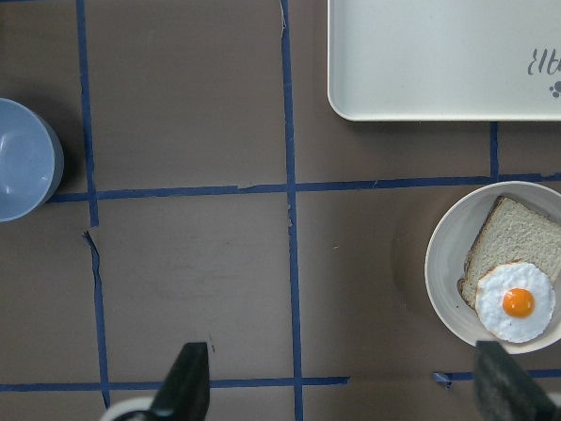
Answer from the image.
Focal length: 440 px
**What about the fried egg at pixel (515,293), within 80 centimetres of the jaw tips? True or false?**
true

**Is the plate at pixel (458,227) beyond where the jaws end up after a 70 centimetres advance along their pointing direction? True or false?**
false

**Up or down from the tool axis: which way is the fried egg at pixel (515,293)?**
down

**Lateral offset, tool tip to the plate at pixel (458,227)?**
right: 16.6 centimetres

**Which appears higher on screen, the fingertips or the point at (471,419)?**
the fingertips

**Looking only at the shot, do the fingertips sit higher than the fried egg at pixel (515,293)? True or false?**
false

